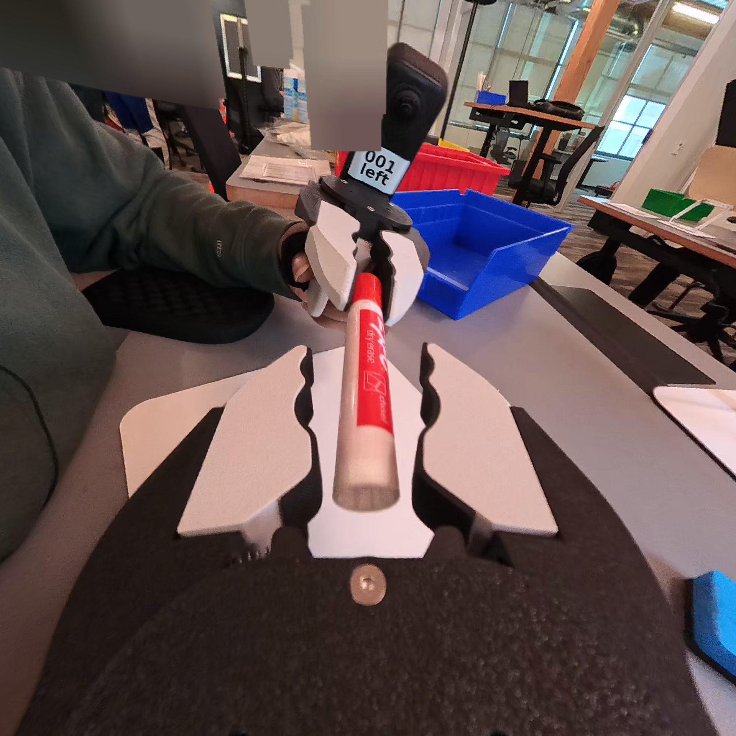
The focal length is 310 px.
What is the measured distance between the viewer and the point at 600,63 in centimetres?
451.0

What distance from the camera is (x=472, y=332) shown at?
0.402 meters

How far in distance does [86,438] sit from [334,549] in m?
0.186

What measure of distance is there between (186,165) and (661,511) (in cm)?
443.2

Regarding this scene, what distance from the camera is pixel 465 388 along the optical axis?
10.0 cm

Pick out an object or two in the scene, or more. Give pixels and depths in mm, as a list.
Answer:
- marker (368, 382): 103 mm

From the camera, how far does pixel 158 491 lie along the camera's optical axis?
0.224 ft

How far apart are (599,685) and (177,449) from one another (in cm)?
9.0

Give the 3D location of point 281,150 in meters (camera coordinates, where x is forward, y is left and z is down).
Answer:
(1.034, 0.289, -0.727)

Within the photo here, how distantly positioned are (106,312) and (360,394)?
32.5cm

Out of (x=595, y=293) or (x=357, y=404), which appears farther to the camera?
(x=595, y=293)

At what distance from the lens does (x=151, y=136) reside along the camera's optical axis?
249.3 cm

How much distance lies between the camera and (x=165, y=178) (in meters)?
0.339

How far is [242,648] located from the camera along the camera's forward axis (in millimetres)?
43

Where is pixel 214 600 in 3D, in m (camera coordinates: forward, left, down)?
(0.048, 0.024, 0.036)

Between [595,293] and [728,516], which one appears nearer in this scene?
[728,516]

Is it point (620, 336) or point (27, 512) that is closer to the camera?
point (27, 512)

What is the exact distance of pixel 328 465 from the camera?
0.225 metres
